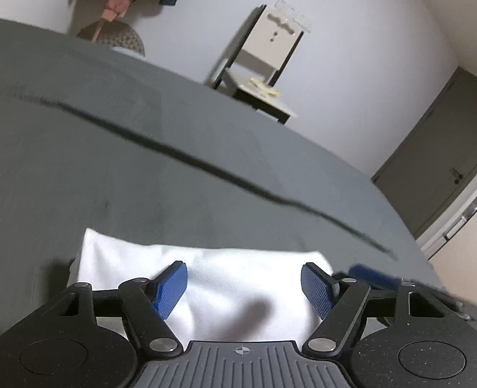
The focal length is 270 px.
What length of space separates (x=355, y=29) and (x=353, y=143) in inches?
42.96

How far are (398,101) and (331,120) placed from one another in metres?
0.819

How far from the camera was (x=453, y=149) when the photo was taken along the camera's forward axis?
2.021 meters

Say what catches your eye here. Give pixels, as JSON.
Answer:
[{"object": "folded white garment", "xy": [239, 288]}, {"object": "grey bed", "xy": [98, 168]}]

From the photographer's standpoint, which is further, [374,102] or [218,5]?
[374,102]

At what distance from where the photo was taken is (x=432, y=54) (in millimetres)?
1925

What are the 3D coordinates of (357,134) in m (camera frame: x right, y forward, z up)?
(1.124, 2.338, 0.574)

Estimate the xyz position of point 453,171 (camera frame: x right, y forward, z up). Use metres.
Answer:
(2.064, 1.971, 0.234)

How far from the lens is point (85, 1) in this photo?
102.5 centimetres

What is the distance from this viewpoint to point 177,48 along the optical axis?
155.7 cm

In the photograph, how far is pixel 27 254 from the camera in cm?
11.6

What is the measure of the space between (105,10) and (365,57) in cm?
194.6

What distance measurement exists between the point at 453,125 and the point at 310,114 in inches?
63.71

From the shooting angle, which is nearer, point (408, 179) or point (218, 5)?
point (218, 5)

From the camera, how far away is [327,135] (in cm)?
227.2

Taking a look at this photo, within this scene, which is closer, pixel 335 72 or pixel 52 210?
pixel 52 210

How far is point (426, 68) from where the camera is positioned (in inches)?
79.90

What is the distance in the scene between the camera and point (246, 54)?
5.399ft
